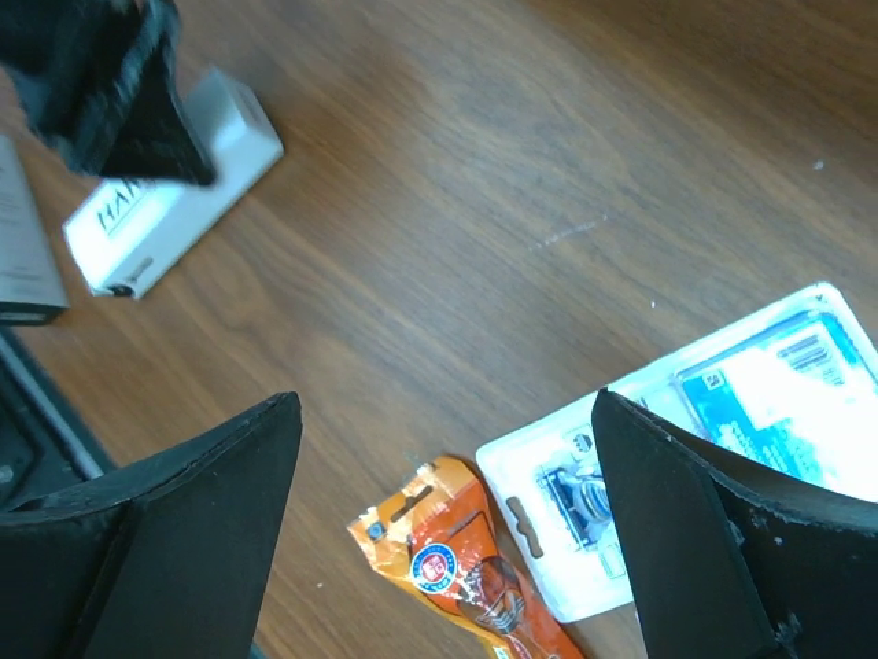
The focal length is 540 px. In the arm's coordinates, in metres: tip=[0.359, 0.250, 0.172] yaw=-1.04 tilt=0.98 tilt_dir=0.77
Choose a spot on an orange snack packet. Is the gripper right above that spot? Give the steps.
Orange snack packet: at (428, 538)
Where the gripper would land: (545, 386)
Gap right in the picture ≈ -0.058 m
Gap up in the picture ≈ -0.081 m
Picture right, in the arm's axes = (cos(yaw), sin(yaw)) = (cos(-1.04), sin(-1.04)) = (0.506, -0.862)
Picture up, in the arm's axes = (-sin(yaw), cos(yaw)) = (0.862, 0.506)
Move = gap right × picture right + gap up × picture up = -0.058 × (0.506, -0.862) + (-0.081) × (0.862, 0.506) = (-0.099, 0.009) m
Target = tip + move = (0.359, 0.250) + (-0.099, 0.009) = (0.260, 0.259) m
Distance to move = √((-0.099)² + 0.009²) = 0.099 m
Lined up (within 0.02 m)? 0.099 ≥ 0.02, so no
